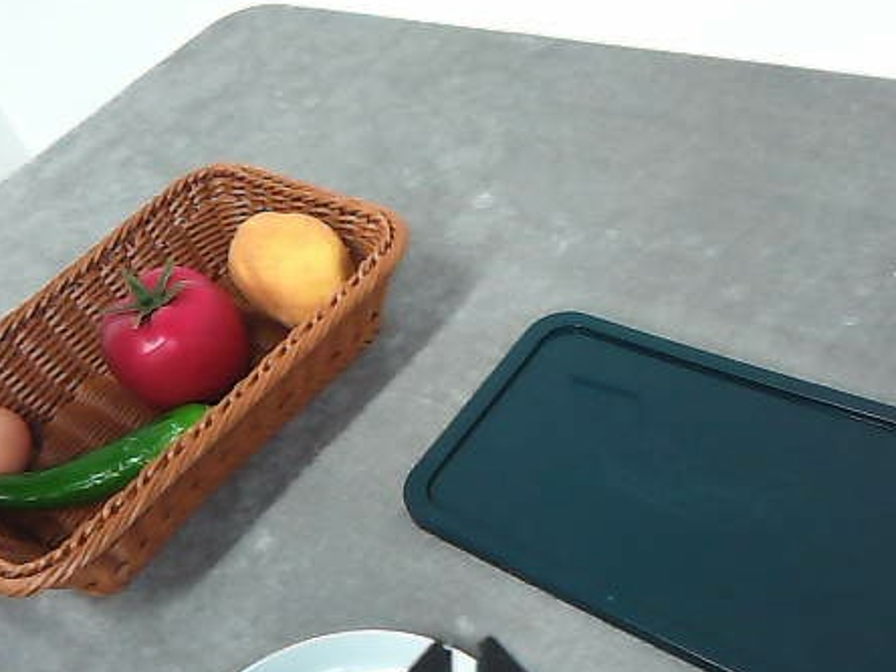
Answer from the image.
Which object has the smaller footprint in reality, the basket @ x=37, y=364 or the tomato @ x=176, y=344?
tomato
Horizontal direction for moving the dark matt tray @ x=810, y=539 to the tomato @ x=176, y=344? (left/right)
left
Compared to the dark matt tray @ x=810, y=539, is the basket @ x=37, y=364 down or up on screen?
up
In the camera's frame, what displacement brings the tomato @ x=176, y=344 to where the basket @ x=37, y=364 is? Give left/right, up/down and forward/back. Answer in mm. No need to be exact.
left 103, down 5 and forward 65
